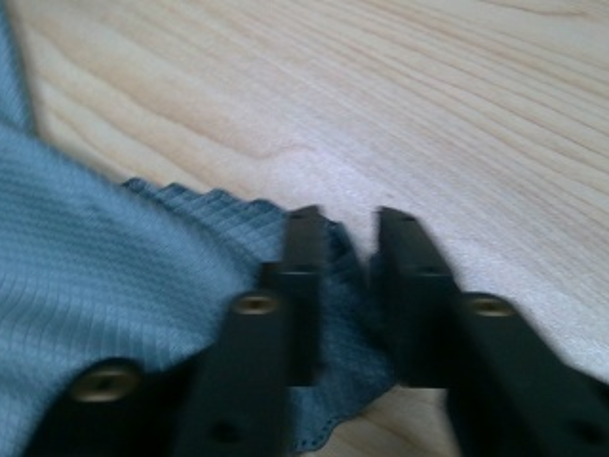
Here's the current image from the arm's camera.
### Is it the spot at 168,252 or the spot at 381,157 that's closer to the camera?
The spot at 168,252

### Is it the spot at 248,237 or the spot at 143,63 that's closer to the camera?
The spot at 248,237

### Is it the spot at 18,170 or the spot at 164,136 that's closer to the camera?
The spot at 18,170

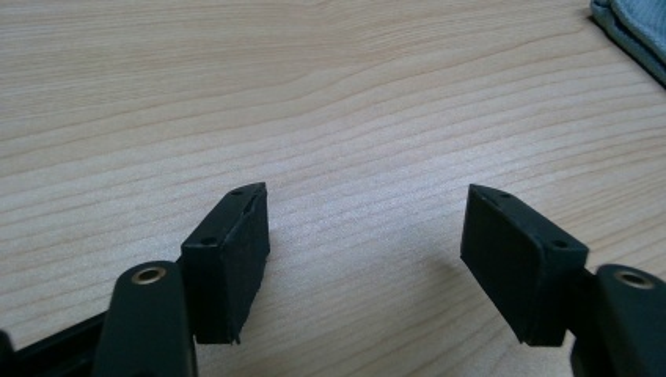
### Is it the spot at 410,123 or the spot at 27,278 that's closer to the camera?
The spot at 27,278

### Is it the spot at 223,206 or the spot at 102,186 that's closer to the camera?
The spot at 223,206

